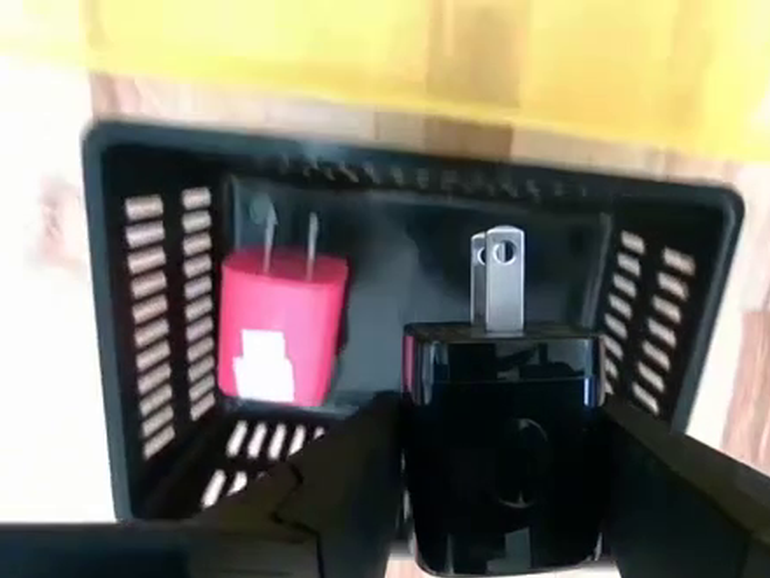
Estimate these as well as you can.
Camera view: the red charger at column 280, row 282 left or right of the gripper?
Left
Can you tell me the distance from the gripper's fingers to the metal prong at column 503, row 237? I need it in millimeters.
Approximately 36 mm
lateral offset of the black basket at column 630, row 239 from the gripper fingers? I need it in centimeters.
Right by 4.7 cm
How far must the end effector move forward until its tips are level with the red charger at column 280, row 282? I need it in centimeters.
Approximately 5.4 cm
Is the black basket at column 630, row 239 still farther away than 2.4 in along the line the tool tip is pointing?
Yes
